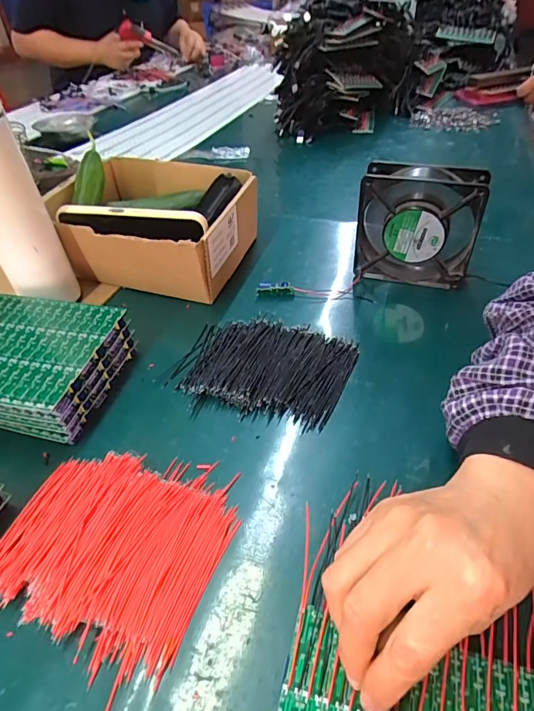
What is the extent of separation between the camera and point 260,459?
0.350m

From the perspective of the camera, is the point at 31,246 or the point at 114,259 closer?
the point at 31,246

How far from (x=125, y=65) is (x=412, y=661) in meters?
1.569

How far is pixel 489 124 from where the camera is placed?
2.862 ft

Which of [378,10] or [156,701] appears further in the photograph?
[378,10]

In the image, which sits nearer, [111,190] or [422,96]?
[111,190]

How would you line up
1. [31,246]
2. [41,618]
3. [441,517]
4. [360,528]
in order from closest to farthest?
[441,517]
[360,528]
[41,618]
[31,246]

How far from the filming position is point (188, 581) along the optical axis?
28.5 centimetres

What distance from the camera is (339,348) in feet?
1.398

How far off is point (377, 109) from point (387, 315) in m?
0.616

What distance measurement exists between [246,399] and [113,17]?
1.365 metres

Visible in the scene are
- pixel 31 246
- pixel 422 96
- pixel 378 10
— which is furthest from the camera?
pixel 422 96

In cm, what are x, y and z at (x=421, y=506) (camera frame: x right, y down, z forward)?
(8.0, 7.8, 22.7)

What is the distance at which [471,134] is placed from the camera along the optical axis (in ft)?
2.746

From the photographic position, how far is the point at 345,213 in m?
0.609

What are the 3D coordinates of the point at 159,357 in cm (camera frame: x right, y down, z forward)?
(-10.8, 0.2, 44.4)

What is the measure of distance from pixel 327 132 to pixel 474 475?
799 mm

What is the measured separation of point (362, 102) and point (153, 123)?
46.1 cm

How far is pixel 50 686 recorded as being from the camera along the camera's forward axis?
9.85 inches

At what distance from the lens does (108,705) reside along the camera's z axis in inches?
9.53

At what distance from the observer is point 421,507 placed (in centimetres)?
22.7

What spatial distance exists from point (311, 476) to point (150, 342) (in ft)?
0.743

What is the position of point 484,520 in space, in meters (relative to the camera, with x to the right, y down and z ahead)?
(0.107, 0.081, 0.218)
